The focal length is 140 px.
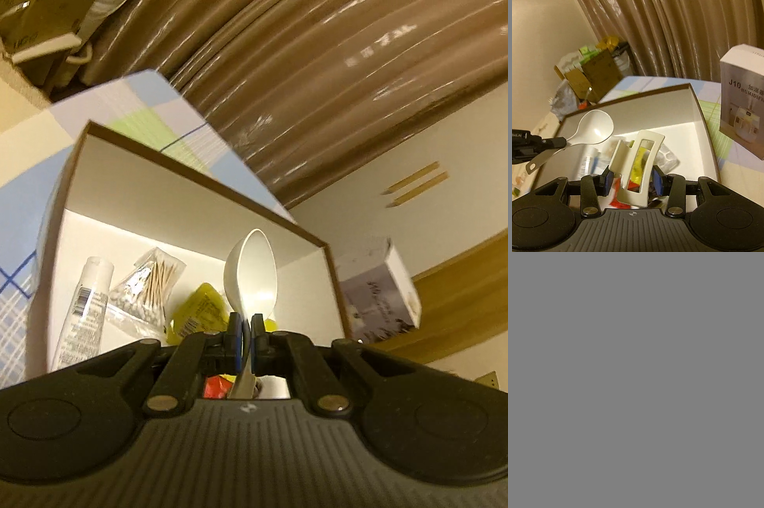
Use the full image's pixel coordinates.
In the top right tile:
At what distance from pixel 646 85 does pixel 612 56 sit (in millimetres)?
857

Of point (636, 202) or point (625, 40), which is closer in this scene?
point (636, 202)

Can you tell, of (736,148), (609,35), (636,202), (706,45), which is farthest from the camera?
(609,35)

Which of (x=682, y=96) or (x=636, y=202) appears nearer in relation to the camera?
(x=636, y=202)

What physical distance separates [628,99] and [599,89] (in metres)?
0.945

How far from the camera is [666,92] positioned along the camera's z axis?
314 mm

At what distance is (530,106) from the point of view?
4.149 feet

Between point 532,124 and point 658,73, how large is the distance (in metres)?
1.550

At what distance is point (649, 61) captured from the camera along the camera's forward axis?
4.967 ft

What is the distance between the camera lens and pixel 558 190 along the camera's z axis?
0.067 m

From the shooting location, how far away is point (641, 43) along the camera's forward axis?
1391mm

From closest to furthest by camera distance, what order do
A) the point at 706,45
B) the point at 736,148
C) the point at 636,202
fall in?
the point at 636,202
the point at 736,148
the point at 706,45

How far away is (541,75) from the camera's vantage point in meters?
1.267

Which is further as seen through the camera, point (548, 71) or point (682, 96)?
point (548, 71)

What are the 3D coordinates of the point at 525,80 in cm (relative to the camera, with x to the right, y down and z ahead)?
(-117.9, -51.1, 113.1)

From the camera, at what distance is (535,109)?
1.336 metres

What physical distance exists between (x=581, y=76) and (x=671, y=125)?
3.307ft

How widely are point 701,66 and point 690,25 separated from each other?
1.436ft

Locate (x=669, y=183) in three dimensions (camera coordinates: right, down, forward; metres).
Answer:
(0.023, 0.040, 0.096)

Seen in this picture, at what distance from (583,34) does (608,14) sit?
0.438 metres

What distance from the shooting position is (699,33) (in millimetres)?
1011

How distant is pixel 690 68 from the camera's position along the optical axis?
4.389 ft

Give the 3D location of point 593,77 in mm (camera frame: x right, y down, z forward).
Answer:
(-363, -412, 1128)
